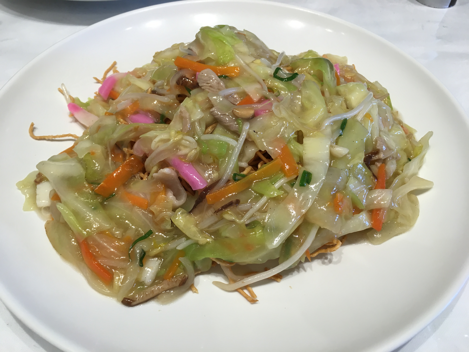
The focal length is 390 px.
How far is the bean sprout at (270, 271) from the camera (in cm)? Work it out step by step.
Edges: (215, 285), (318, 227)
Physical size ≈ 5.4 cm
Size in the image = √((318 - 215)² + (285 - 227)²) = 118 px
Depth = focal length · physical size / size in the image = 390 · 5.4 / 118 = 17.8 cm
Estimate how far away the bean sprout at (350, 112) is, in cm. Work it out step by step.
Edges: (321, 128), (372, 96)
Physical size ≈ 3.3 cm
Size in the image = √((372 - 321)² + (128 - 96)²) = 60 px
Depth = focal length · physical size / size in the image = 390 · 3.3 / 60 = 21.4 cm
